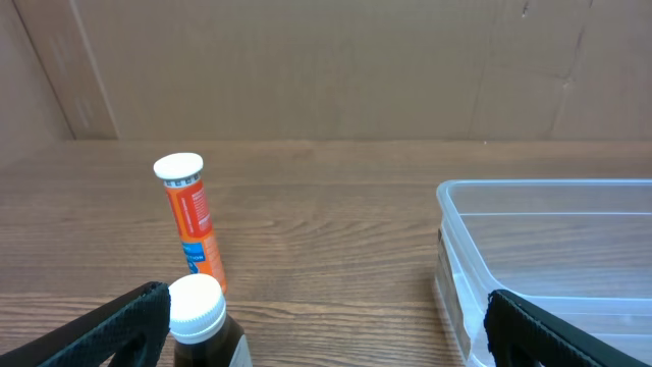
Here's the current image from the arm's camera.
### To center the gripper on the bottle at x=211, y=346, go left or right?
left

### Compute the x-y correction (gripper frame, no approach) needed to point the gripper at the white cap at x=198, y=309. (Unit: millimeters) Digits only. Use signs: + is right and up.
-63, -54

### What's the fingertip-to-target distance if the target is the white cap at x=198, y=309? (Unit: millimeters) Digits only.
96

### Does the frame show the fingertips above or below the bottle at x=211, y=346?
above

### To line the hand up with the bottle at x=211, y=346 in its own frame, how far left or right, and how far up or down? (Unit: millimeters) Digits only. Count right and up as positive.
-58, -75

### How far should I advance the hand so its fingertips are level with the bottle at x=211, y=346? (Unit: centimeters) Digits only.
4

